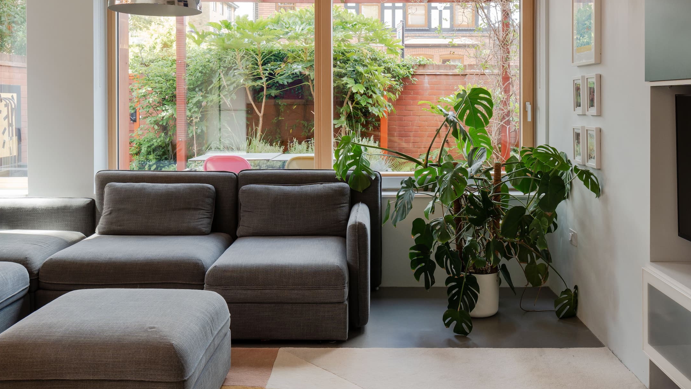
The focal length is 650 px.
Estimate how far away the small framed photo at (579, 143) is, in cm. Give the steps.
Edges: (578, 126), (580, 164)
Real size ≈ 21.3 cm
Apparent size = sqrt((580 - 578)^2 + (164 - 126)^2) = 38 px
Distance from the camera = focal length * real size / apparent size = 650 * 21.3 / 38 = 364.3 cm
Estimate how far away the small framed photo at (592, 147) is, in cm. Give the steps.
Edges: (593, 127), (593, 167)
Real size ≈ 21.2 cm
Apparent size = 167 - 127 = 40 px
Distance from the camera = focal length * real size / apparent size = 650 * 21.2 / 40 = 344.5 cm
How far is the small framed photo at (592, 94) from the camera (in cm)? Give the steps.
Edges: (593, 74), (593, 115)
Real size ≈ 21.4 cm
Apparent size = 115 - 74 = 41 px
Distance from the camera = focal length * real size / apparent size = 650 * 21.4 / 41 = 339.3 cm
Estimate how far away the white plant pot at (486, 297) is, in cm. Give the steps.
Edges: (486, 274), (484, 317)
Real size ≈ 24.6 cm
Apparent size = sqrt((486 - 484)^2 + (317 - 274)^2) = 43 px
Distance from the camera = focal length * real size / apparent size = 650 * 24.6 / 43 = 371.9 cm
